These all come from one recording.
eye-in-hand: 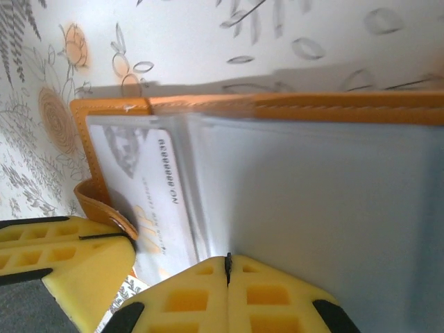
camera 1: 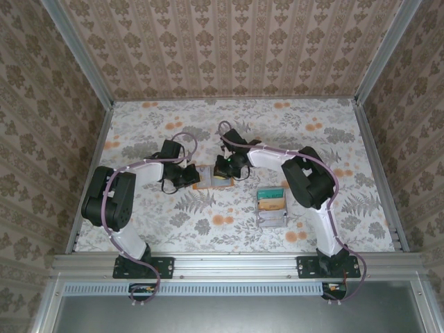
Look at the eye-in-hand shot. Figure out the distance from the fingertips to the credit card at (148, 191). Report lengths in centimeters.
4.4
